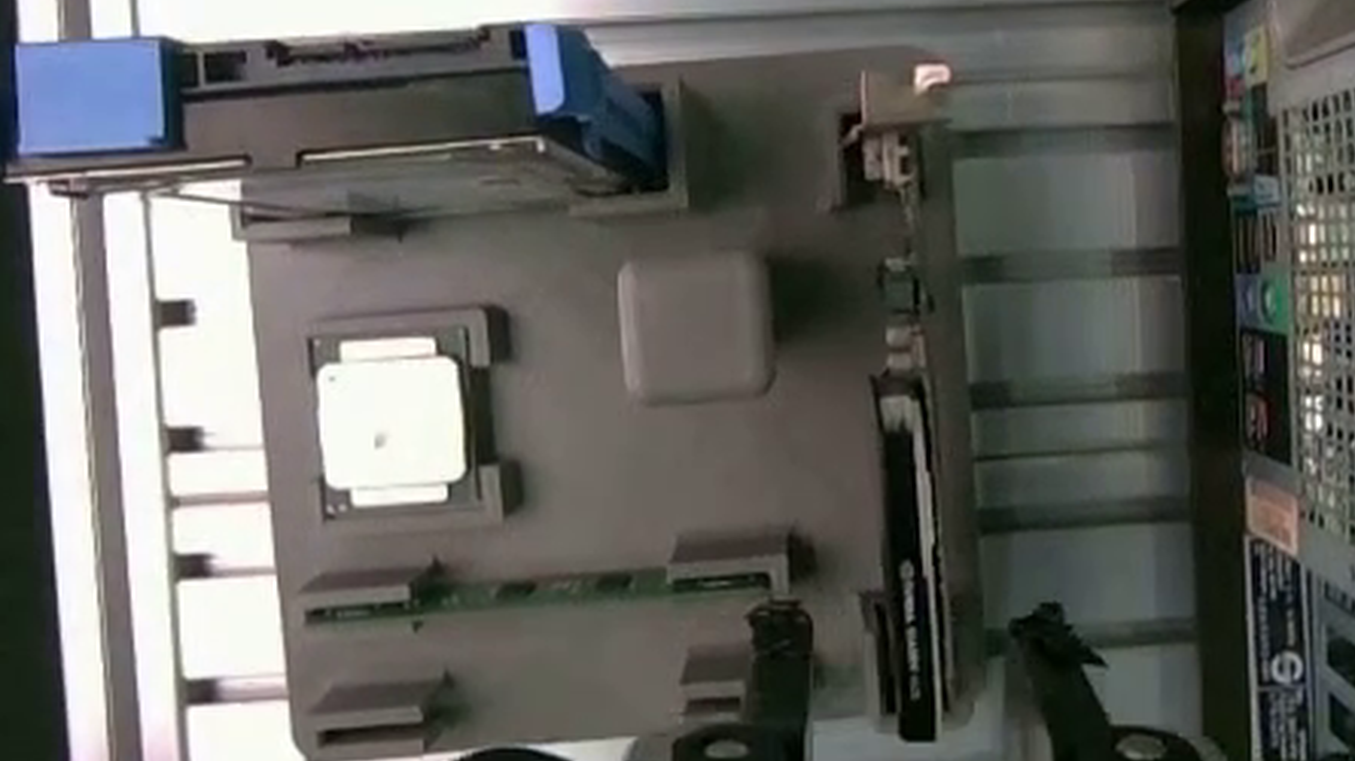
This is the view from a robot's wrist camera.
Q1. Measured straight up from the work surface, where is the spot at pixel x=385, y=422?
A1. 0.024 m.

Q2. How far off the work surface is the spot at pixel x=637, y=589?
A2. 0.026 m.

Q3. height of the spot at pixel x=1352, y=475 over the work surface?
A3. 0.091 m.

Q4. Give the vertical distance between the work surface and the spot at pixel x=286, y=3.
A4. 0.000 m.

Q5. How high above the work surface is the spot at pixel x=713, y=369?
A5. 0.148 m.

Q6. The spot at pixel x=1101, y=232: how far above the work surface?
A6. 0.000 m.

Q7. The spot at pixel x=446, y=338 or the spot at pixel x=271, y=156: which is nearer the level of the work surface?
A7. The spot at pixel x=446, y=338.

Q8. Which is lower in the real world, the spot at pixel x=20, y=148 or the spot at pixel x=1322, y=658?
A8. The spot at pixel x=1322, y=658.

